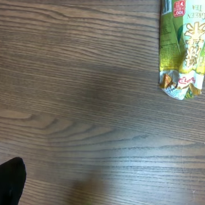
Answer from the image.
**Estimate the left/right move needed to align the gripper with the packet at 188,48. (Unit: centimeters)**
7.4 to the right

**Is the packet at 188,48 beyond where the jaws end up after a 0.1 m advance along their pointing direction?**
yes

